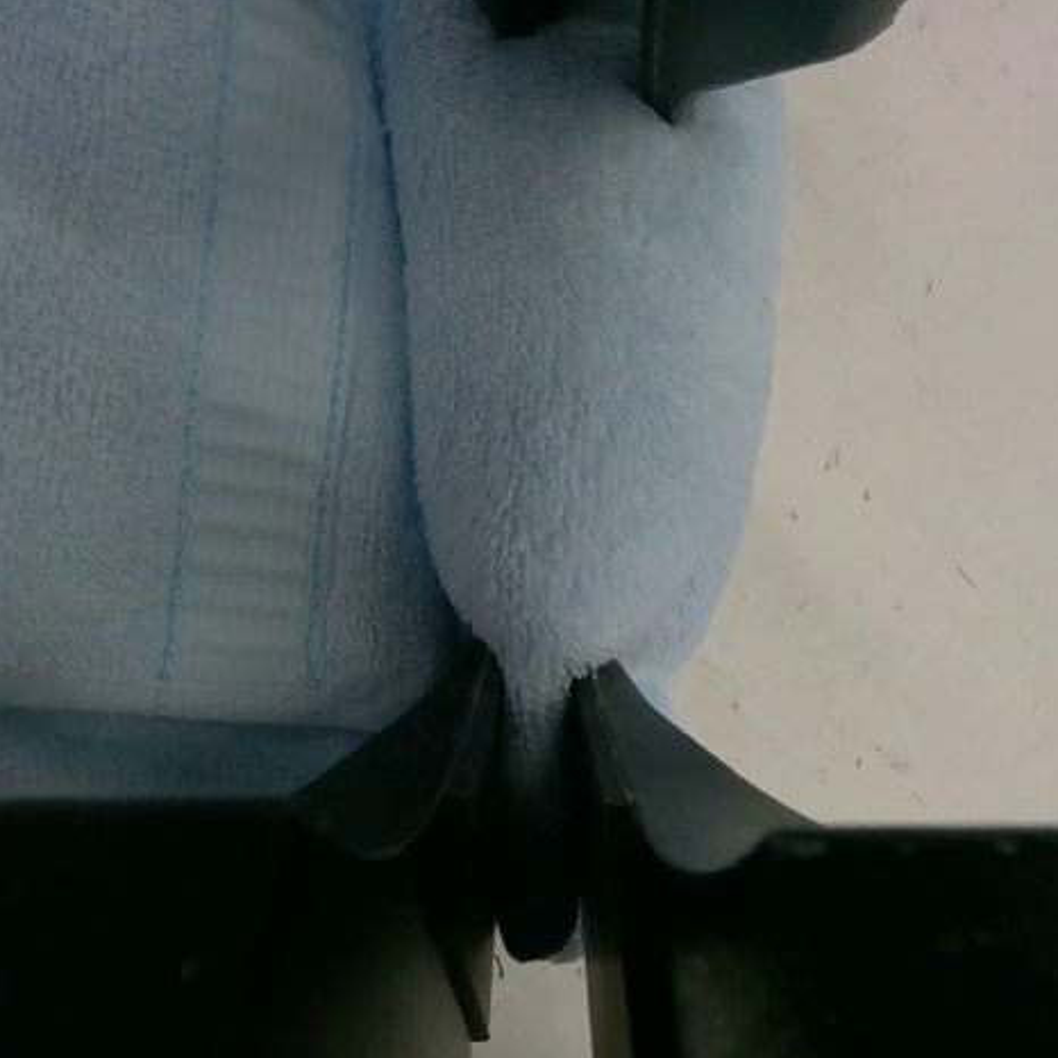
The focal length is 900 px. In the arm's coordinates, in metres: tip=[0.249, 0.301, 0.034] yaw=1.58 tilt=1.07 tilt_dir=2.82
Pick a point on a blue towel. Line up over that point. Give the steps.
Blue towel: pixel (250, 323)
Going straight down, the gripper lands at: (491, 653)
Offset right in the image ≈ -0.047 m
Offset up in the image ≈ 0.052 m
Image right, in the arm's axes = (cos(yaw), sin(yaw)) = (cos(1.58), sin(1.58)) = (-0.009, 1.000)
Image up, in the arm's axes = (-sin(yaw), cos(yaw)) = (-1.000, -0.009)
Move = offset right * image right + offset up * image up = -0.047 * (-0.009, 1.000) + 0.052 * (-1.000, -0.009) = (-0.052, -0.047) m
New position = tip + move = (0.249, 0.301) + (-0.052, -0.047) = (0.197, 0.254) m
Distance to move = sqrt((-0.052)^2 + (-0.047)^2) = 0.070 m
Lined up already (within 0.02 m)? 0.070 >= 0.02, so no
